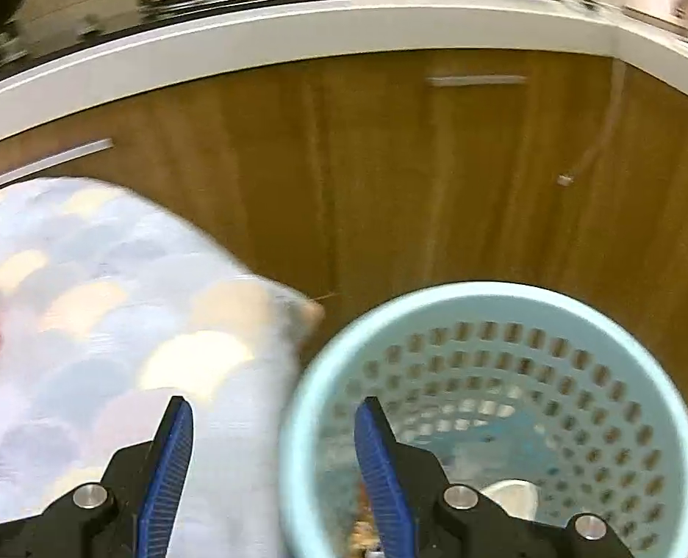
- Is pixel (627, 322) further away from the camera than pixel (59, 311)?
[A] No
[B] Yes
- B
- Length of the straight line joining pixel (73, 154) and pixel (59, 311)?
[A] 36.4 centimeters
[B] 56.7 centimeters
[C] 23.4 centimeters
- C
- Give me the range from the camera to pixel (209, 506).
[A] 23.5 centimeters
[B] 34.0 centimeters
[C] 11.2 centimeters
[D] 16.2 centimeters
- D
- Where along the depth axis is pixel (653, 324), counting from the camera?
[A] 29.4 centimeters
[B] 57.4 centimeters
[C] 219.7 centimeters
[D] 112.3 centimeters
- B
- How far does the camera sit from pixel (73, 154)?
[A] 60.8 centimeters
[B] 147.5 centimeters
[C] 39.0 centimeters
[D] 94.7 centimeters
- C
